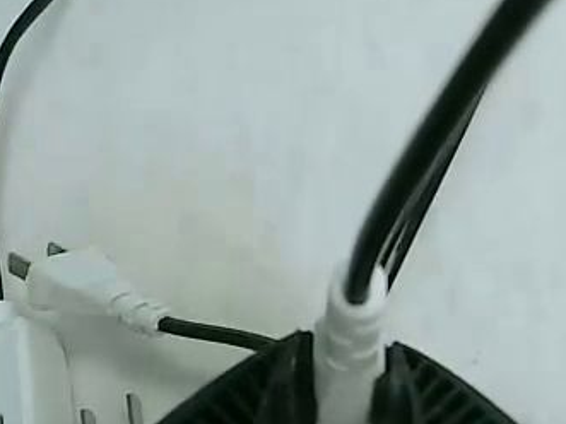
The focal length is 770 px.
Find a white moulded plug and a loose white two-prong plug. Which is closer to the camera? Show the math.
White moulded plug: at (347, 334), depth ≈ 12.2 cm
Loose white two-prong plug: at (88, 281), depth ≈ 20.9 cm
Comparison: 12.2 < 20.9
Closer: white moulded plug
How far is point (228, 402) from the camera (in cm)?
11.6
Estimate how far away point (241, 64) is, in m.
0.233
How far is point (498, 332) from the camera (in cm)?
18.7
